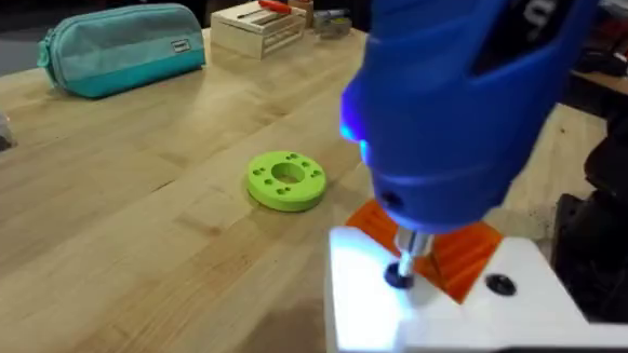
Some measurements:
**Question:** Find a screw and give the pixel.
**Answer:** 401,274

